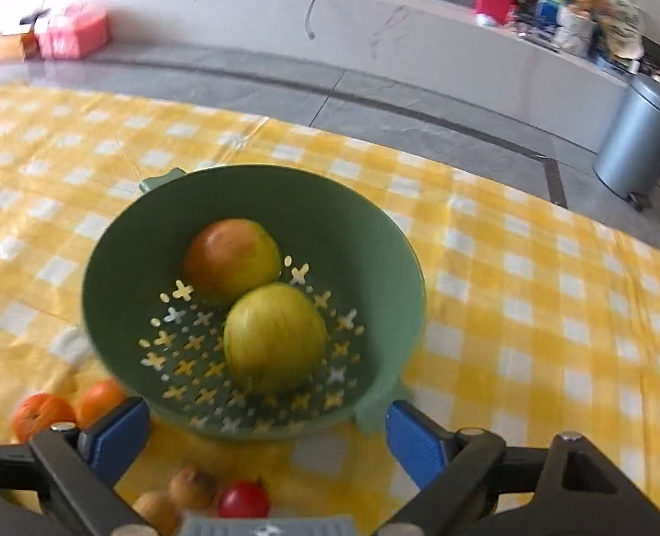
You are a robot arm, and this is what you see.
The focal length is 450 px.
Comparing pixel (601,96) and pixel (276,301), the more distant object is pixel (601,96).
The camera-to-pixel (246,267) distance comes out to 0.9 ft.
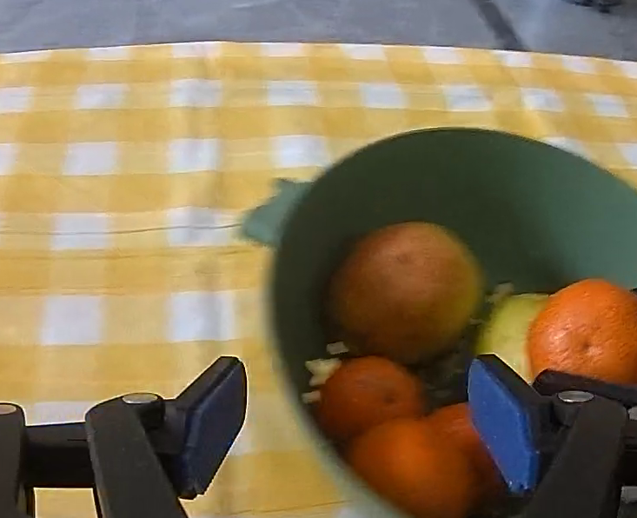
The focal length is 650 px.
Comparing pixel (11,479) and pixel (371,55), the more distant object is pixel (371,55).
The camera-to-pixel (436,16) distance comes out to 4.3 ft.
